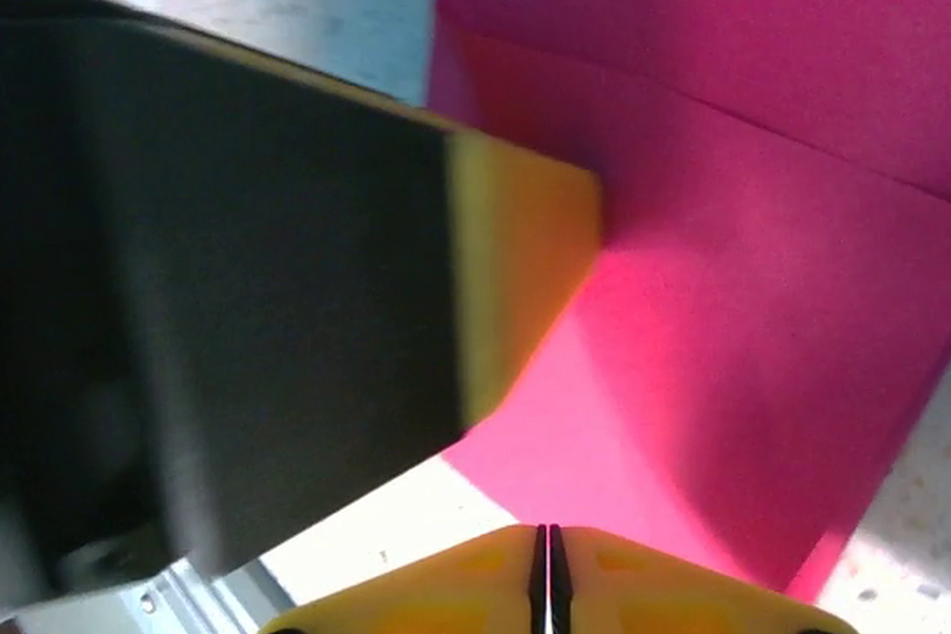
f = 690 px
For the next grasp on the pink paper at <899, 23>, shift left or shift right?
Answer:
right
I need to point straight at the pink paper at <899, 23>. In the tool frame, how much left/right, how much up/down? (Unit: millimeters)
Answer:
39 mm right, then 67 mm up
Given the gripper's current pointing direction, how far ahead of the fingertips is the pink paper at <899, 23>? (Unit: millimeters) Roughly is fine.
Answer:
about 14 mm
